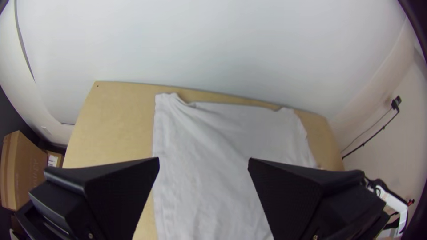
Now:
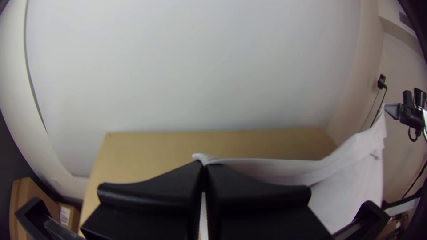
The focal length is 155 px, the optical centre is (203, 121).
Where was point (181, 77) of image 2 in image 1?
[188, 27]
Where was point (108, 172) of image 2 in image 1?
[90, 131]
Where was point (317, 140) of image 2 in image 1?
[319, 132]
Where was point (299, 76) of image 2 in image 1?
[323, 61]
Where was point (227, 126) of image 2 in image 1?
[231, 91]
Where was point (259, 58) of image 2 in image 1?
[287, 27]
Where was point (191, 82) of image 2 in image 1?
[200, 36]
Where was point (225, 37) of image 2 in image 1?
out of view
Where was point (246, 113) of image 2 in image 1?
[255, 82]
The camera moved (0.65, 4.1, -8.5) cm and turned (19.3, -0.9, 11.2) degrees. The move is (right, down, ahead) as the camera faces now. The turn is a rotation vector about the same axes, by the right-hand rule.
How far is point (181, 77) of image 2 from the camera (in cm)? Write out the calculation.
Same point in image 1: (188, 27)
Lens distortion: too large to triangulate
Depth ≈ 51.4 cm
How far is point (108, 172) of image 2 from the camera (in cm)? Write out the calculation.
Same point in image 1: (90, 131)
Lens distortion: too large to triangulate
Depth ≈ 40.4 cm
